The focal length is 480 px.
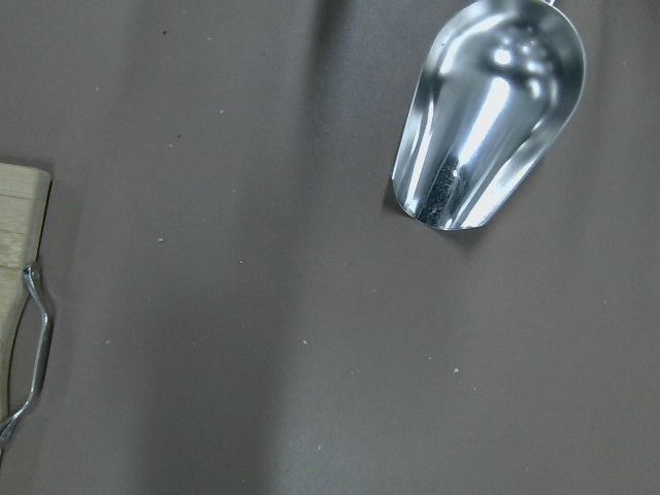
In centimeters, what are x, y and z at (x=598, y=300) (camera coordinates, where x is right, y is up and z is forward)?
(18.3, -3.7, 32.6)

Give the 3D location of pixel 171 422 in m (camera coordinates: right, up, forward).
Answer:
(-0.105, -0.116, 0.313)

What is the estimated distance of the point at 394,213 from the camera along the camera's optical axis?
0.326m

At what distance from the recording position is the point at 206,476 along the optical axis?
0.312 metres

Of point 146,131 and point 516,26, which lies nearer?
point 516,26

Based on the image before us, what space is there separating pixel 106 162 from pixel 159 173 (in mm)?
36

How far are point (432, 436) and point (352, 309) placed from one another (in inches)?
3.92

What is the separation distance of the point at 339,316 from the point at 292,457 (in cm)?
9.8

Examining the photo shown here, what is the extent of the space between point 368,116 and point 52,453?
30.7 cm

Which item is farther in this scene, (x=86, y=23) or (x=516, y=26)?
(x=86, y=23)

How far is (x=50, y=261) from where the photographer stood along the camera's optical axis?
0.317 meters

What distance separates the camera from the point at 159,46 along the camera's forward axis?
1.077 feet

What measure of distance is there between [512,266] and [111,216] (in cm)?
27.3

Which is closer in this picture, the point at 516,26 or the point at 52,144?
the point at 516,26

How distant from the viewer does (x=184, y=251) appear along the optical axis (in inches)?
12.61

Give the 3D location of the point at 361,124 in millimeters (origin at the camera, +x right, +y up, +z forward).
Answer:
(21, 84, 329)

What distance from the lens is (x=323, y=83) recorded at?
330mm

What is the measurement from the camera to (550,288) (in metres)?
0.326

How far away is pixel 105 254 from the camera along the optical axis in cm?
31.9

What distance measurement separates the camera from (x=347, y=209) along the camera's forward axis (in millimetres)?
325

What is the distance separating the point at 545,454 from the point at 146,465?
0.865ft
